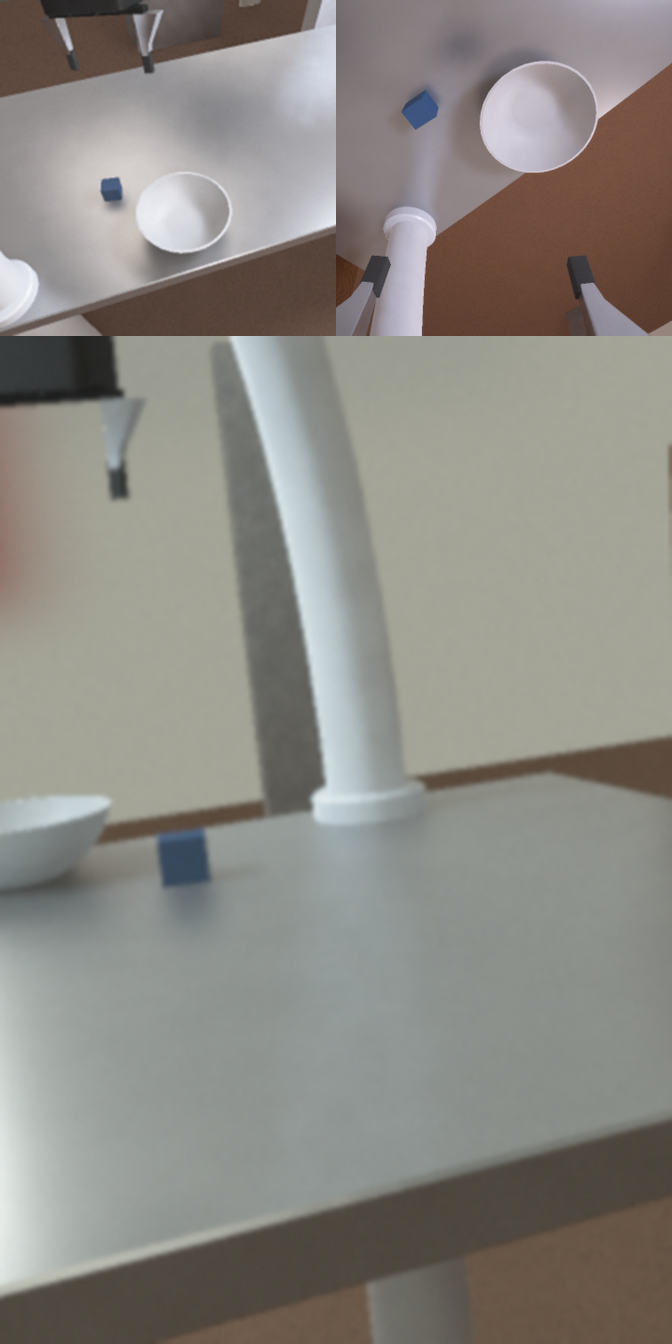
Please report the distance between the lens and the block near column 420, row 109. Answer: Looks like 30.9 centimeters.
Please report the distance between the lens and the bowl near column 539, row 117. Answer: Looks like 36.4 centimeters.
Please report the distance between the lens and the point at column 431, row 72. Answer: Looks like 31.5 centimeters.
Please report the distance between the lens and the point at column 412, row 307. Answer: Looks like 29.4 centimeters.
